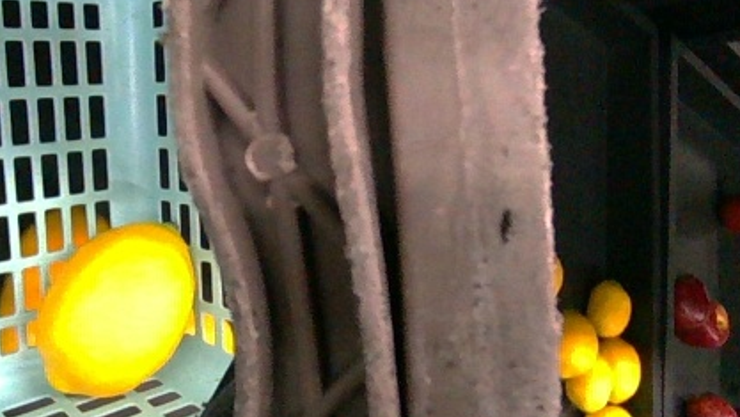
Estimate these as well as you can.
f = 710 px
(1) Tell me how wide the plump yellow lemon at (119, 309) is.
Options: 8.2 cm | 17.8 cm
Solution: 8.2 cm
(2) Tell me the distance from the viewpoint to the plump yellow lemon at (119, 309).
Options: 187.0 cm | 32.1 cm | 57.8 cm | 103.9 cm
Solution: 32.1 cm
